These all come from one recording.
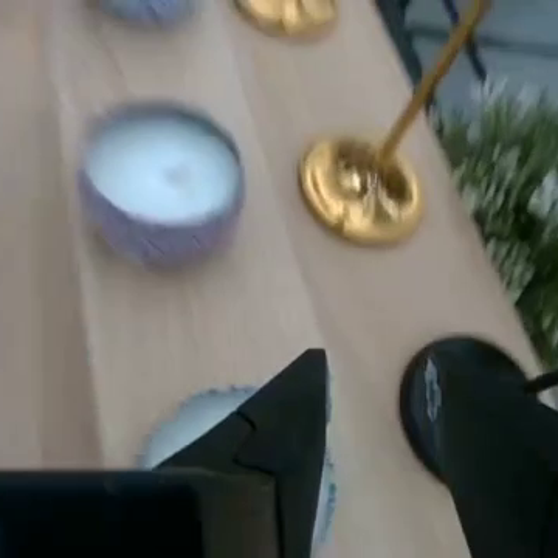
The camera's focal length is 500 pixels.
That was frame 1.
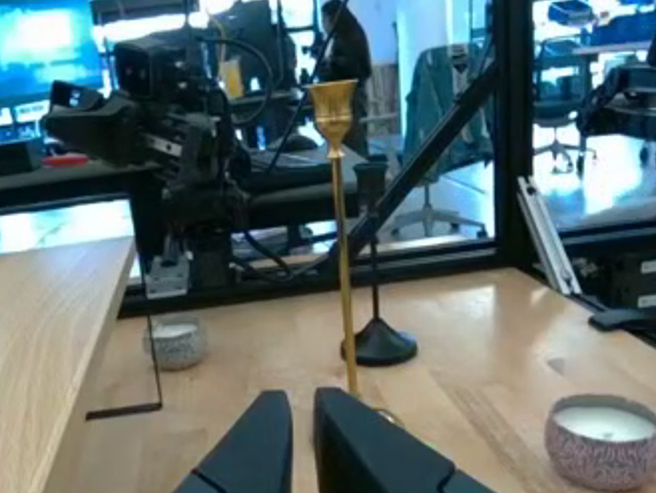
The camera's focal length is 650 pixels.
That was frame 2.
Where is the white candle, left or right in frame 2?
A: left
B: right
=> B
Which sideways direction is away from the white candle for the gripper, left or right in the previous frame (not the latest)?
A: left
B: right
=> B
